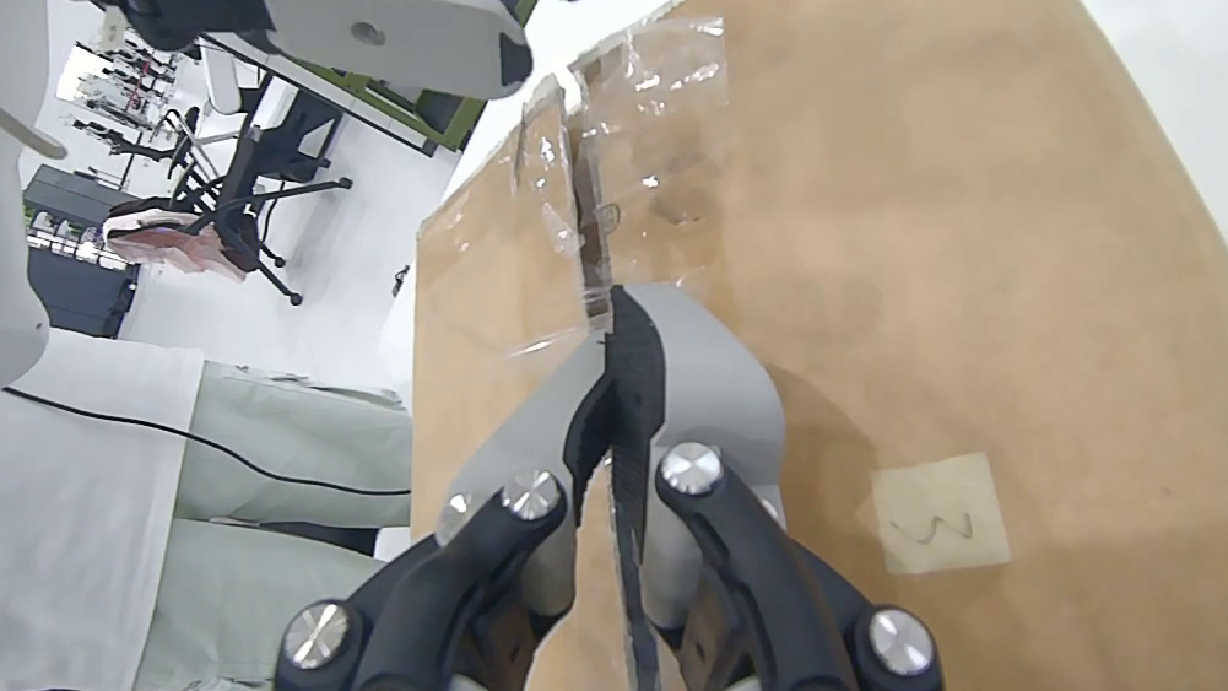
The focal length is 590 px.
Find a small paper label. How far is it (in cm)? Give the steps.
Position in the image: (941, 513)
Edge pixels: (877, 528), (1000, 506)
Size in the image = sqrt((1000 - 877)^2 + (528 - 506)^2) = 125 px
Actual size ≈ 2.1 cm
Depth = focal length * actual size / size in the image = 590 * 2.1 / 125 = 9.9 cm
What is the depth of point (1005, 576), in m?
0.092
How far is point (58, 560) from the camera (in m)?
0.516
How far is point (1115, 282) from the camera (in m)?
0.091
